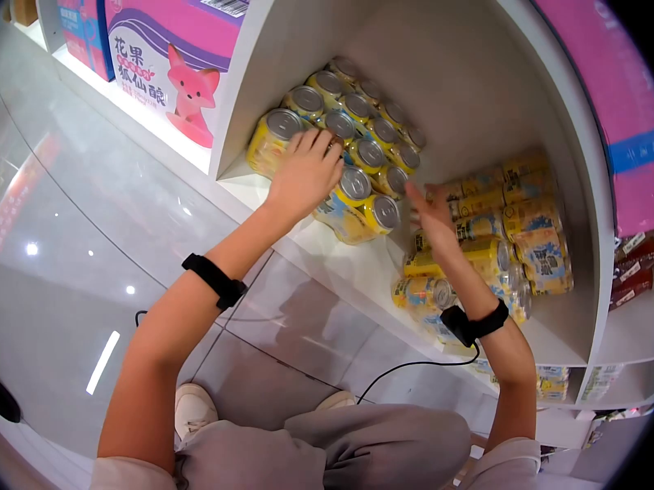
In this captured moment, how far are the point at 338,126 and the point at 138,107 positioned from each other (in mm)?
368

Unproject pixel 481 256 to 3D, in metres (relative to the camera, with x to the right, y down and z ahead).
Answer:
(0.257, 0.018, 0.362)

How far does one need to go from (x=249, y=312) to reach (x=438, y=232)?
1.242 ft

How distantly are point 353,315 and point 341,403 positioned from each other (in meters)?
0.219

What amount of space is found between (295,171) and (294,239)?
0.482 feet

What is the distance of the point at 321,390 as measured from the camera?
0.532 meters

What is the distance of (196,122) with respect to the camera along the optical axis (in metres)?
0.301

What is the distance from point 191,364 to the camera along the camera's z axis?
0.400 m

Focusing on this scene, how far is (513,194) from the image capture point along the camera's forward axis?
0.362 meters

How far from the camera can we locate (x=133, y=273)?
39.2 centimetres

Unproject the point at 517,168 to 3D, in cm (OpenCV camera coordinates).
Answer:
(38.3, -15.0, 37.7)

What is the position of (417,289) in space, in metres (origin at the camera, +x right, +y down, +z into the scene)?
(0.169, 0.082, 0.444)

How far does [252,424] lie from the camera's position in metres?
0.462

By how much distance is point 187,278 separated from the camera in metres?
0.222

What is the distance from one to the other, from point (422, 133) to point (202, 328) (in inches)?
20.93

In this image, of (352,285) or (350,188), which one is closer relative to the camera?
(350,188)

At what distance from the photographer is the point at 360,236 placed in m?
0.407

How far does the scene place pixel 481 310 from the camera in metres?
0.271

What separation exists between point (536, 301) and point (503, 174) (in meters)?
0.296
